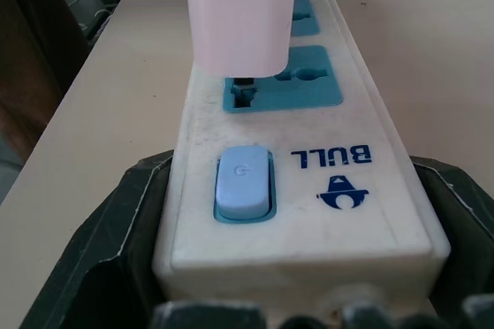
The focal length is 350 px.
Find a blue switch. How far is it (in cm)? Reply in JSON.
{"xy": [241, 187], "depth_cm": 6.9}
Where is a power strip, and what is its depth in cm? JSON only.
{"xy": [336, 245], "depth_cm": 6.3}
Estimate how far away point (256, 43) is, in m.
0.074
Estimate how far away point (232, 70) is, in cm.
7.9
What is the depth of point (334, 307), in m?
0.066
